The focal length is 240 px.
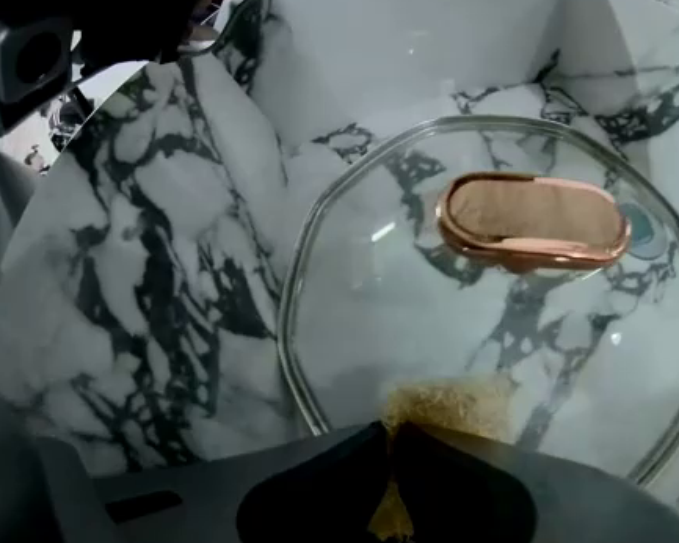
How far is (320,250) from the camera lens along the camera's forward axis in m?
0.194

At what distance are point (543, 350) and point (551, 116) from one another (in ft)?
0.725

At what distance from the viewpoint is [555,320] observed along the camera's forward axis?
0.098 m

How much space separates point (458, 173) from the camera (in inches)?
6.60

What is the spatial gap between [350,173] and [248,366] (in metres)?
0.176

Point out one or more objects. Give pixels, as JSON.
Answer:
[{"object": "round glass pot lid", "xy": [403, 308]}]

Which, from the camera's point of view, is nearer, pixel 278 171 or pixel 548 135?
pixel 548 135

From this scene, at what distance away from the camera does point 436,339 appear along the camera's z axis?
12.8cm

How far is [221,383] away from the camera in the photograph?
114 millimetres

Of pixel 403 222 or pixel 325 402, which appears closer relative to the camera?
pixel 325 402

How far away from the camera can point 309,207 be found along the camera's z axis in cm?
21.7

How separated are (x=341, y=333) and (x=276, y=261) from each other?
0.080 metres

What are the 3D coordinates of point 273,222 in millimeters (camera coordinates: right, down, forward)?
(-57, -43, 208)

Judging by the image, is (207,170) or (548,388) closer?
(548,388)

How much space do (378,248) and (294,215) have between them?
95 mm

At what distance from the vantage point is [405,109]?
0.230 metres

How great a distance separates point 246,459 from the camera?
2.38 inches

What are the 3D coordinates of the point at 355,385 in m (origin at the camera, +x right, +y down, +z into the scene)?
(0.008, 0.072, 0.139)
